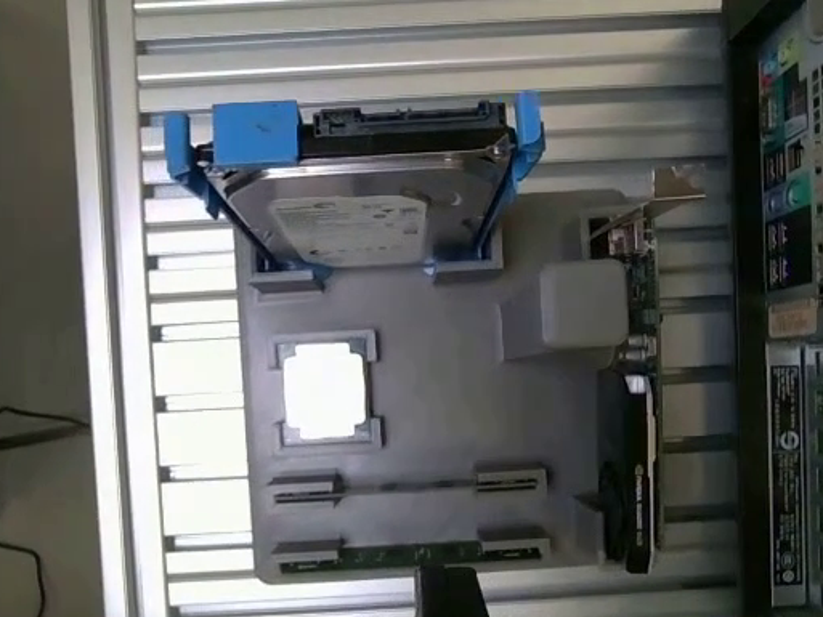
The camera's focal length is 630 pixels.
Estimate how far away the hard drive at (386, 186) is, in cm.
21.7
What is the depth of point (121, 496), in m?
0.357
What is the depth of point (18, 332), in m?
1.192
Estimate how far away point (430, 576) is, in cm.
14.3
